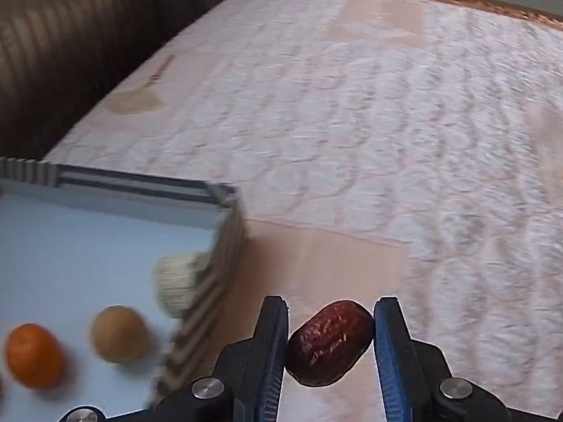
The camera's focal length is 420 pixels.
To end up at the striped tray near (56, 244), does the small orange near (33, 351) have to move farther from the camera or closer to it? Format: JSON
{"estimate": "farther"}

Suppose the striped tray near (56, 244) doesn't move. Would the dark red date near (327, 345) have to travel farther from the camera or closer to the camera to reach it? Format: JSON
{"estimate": "farther"}

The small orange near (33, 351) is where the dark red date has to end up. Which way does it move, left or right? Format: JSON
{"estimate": "left"}

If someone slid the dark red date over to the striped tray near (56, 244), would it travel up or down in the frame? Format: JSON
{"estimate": "up"}

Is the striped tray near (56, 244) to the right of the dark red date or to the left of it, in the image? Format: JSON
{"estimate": "left"}

